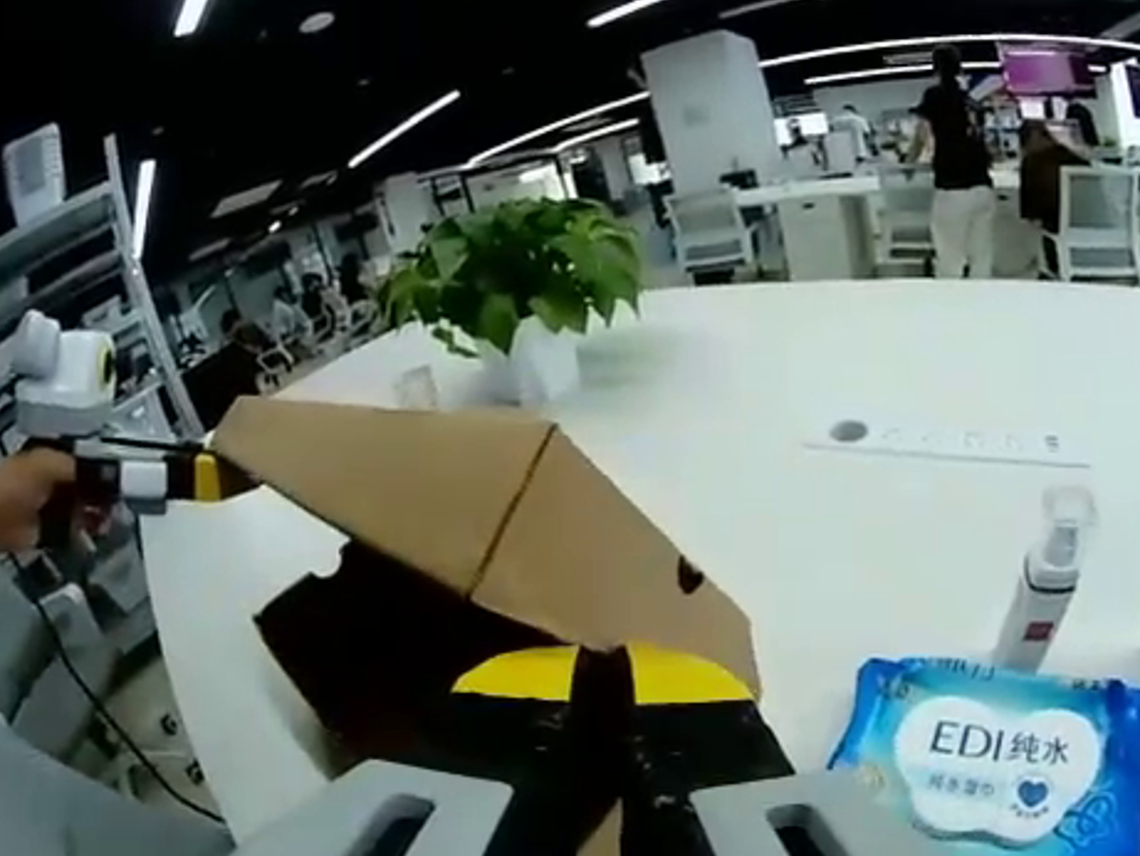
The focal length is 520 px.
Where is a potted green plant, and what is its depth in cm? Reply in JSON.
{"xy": [513, 275], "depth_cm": 65.6}
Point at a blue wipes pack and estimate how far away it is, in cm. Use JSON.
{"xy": [958, 745], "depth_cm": 15.4}
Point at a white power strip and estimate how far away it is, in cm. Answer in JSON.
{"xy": [864, 436], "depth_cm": 46.3}
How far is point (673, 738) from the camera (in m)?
0.07
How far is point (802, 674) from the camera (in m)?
0.26
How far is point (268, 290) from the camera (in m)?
5.24
